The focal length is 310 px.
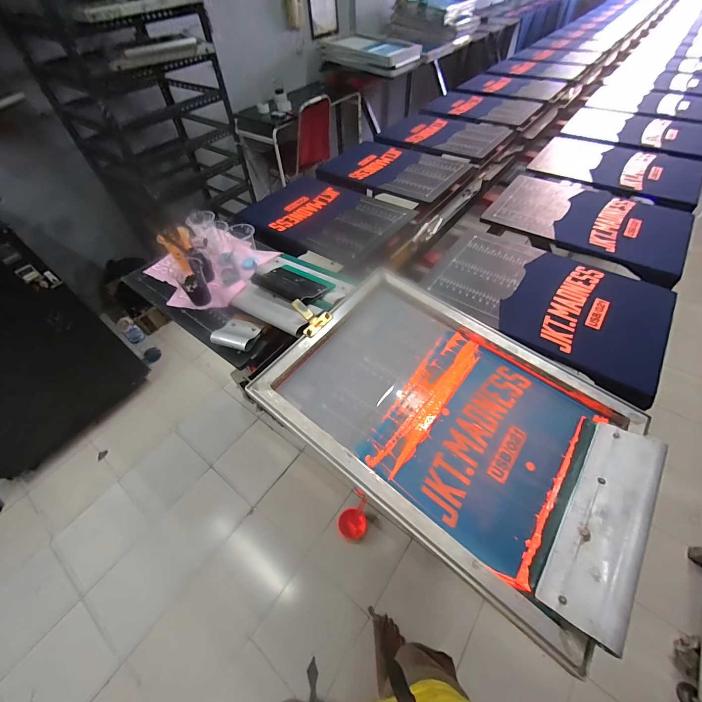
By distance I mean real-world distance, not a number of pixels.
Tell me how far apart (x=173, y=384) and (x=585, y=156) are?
2.194 m

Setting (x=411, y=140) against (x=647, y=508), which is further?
(x=411, y=140)

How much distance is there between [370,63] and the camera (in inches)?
80.02

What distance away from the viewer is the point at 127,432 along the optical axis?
1.507 m

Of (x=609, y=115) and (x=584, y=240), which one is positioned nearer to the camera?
(x=584, y=240)

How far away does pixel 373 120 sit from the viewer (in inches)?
92.11

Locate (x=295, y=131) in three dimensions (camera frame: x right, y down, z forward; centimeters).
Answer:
(-35.2, -139.5, 197.0)

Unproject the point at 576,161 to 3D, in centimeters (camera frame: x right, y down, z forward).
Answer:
(93.1, -78.3, 127.7)

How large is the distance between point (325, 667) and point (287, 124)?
8.611 feet

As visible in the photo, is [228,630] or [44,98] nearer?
[228,630]

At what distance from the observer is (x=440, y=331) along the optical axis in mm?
733

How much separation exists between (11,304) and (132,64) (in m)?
1.008

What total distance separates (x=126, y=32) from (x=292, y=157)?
929 millimetres

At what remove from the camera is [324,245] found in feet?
3.435

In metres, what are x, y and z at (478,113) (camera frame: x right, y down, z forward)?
(0.698, -1.297, 1.687)

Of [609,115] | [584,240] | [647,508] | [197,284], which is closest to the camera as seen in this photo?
[647,508]

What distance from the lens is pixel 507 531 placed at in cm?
51.3

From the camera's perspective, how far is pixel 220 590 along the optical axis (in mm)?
1174

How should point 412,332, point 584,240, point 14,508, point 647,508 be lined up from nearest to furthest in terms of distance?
1. point 647,508
2. point 412,332
3. point 584,240
4. point 14,508

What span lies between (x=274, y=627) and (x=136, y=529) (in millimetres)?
665

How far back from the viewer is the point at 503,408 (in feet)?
2.079

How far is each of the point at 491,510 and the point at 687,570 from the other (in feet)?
3.844

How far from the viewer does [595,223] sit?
1.027 meters
